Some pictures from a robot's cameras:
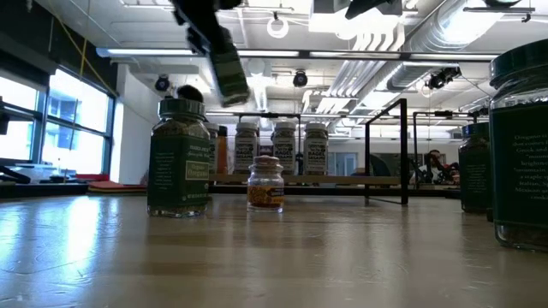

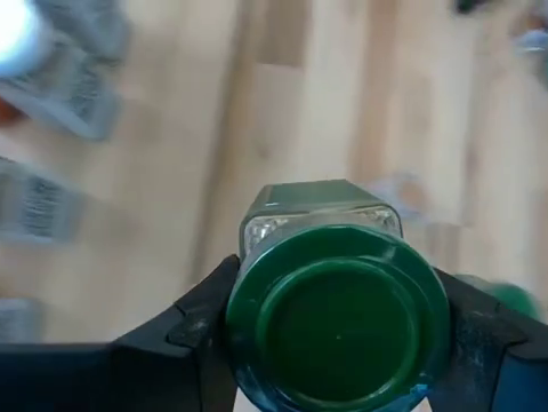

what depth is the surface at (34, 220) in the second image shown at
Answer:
223 mm
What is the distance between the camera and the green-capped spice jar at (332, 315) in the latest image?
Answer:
72 mm
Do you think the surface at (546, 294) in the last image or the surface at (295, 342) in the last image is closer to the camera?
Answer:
the surface at (295, 342) in the last image
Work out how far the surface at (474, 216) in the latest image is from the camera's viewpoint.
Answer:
329 mm
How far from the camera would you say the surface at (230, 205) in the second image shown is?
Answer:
326 mm
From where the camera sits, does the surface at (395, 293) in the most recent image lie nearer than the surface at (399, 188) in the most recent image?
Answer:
yes
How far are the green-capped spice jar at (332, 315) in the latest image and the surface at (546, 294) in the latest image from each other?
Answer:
346 mm
